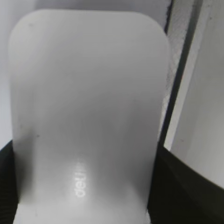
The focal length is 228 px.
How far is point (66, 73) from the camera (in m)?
0.087
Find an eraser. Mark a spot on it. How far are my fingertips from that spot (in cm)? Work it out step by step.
Where the fingertips would meet: pixel (81, 151), depth ≈ 12.1 cm
Eraser: pixel (87, 107), depth ≈ 8.9 cm
Ahead = object depth − fingertip depth = 8.9 − 12.1 = -3.2 cm
Right of the fingertips ≈ 0.3 cm
Down from the fingertips ≈ -2.4 cm
Straight-line distance = √(ahead² + right² + down²) = √((-3.2)² + 0.3² + (-2.4)²) = 4.0 cm
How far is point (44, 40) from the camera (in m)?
0.085
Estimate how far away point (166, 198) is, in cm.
8.5
